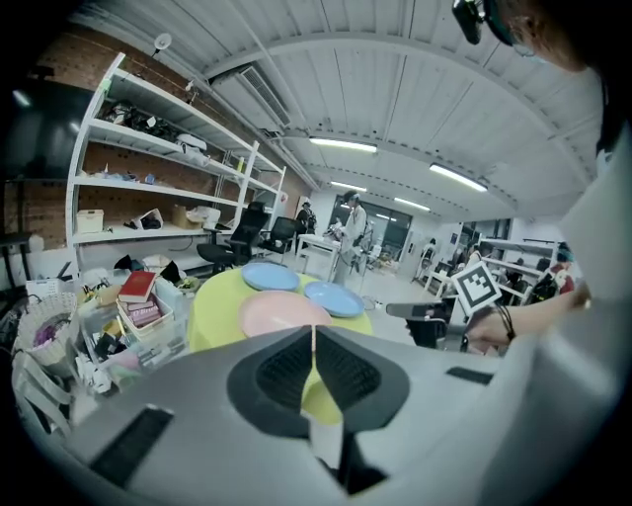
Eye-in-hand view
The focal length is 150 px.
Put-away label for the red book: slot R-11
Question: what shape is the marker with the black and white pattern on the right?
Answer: It's a square, tilted on one corner.

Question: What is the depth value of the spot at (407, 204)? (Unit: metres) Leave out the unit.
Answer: 4.50

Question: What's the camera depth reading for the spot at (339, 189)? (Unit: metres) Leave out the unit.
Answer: 4.75

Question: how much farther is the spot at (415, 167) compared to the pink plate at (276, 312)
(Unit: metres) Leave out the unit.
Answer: 2.29

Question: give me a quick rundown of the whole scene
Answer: A gripper holding a yellow-green utensil points toward a round table with plates on it, in a bright workshop-like room. White shelving full of assorted items stands against a brick wall on the left, with bins and baskets of clutter below. People are standing in the background, and someone's arm and part of their face show at the right.

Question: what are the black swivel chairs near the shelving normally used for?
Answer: sitting on

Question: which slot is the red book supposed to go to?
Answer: slot R-11

